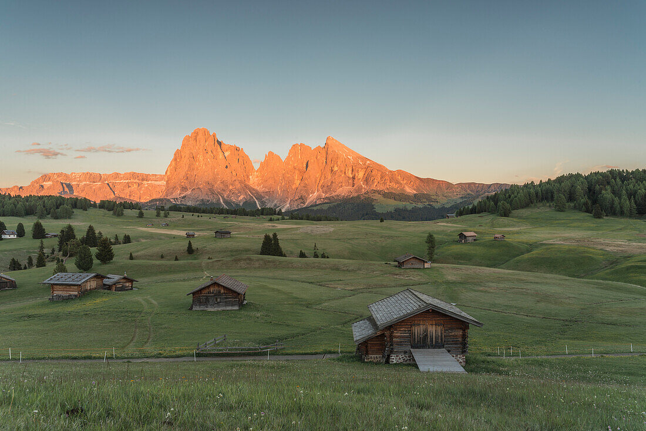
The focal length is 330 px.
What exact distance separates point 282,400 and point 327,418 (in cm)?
115

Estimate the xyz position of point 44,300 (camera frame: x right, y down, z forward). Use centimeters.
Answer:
(-5453, 1672, 6419)

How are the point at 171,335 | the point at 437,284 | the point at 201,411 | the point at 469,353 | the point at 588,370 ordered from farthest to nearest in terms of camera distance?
the point at 437,284 → the point at 171,335 → the point at 469,353 → the point at 588,370 → the point at 201,411

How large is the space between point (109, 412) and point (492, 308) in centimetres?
5864

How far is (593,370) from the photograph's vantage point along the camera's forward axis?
2483 cm

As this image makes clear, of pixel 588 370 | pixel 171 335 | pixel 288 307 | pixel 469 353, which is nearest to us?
pixel 588 370

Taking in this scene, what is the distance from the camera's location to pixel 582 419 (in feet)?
21.6

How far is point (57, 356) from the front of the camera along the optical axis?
33.2 meters

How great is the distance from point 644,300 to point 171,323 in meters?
76.4

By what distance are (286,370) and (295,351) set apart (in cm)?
1530

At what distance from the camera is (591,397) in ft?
31.4

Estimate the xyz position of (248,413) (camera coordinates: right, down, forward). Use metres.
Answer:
(-1.21, 3.23, 5.36)

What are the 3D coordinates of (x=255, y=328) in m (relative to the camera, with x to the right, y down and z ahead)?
(-9.32, 15.53, 45.06)

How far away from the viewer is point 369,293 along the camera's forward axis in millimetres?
66938

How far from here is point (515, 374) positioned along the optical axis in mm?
22484

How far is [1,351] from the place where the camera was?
1375 inches

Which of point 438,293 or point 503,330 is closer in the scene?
point 503,330

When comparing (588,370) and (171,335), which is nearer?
(588,370)

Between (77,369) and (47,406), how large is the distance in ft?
67.4

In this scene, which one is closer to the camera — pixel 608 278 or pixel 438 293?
pixel 438 293

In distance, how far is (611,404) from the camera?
8.47 meters

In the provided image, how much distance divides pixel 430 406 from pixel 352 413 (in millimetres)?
2610

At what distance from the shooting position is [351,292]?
2645 inches
